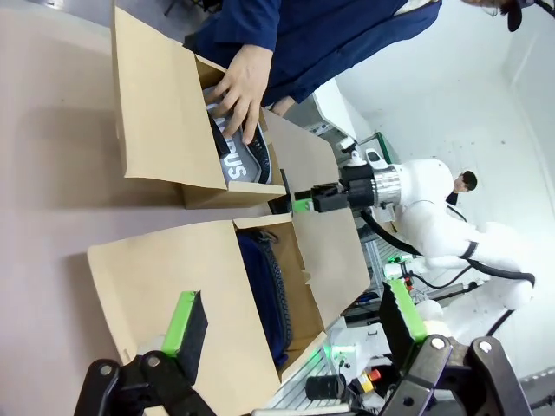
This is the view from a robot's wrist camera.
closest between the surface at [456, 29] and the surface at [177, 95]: surface at [177, 95]
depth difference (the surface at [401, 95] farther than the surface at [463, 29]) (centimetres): 94
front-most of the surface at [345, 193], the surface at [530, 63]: surface at [345, 193]
